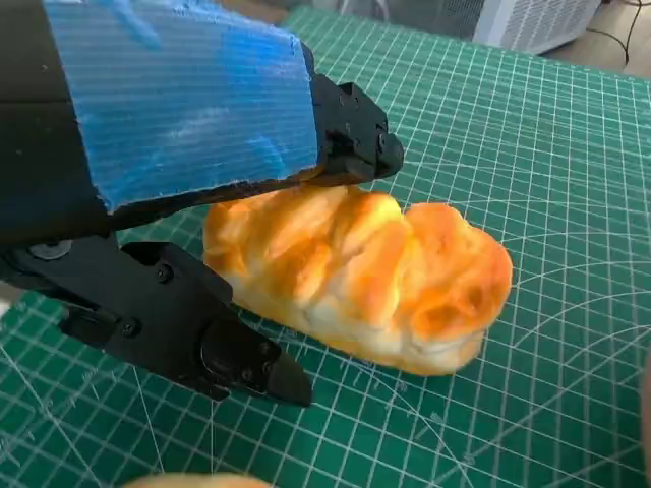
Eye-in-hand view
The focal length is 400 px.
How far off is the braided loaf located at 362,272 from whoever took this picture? 0.125 m
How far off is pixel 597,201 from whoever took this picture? 0.196 m
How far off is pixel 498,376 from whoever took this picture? 0.146 m
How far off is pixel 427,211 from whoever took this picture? 0.140 m
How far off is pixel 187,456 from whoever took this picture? 0.129 m
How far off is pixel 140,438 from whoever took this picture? 0.131 m
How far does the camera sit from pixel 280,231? 0.132 m
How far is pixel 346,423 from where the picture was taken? 0.136 m
